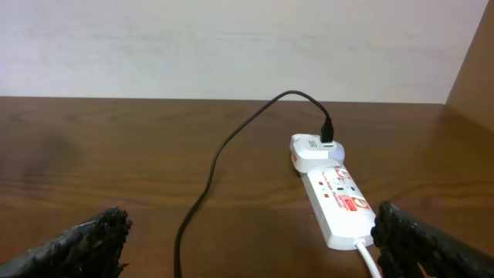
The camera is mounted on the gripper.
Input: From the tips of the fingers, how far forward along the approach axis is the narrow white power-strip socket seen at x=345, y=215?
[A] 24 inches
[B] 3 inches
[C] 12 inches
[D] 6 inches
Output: [D] 6 inches
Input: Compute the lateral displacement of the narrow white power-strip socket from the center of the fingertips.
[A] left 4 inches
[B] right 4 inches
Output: [B] right 4 inches
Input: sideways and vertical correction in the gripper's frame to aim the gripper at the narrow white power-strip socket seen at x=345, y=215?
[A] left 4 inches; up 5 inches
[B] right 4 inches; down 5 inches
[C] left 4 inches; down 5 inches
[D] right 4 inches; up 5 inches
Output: [B] right 4 inches; down 5 inches
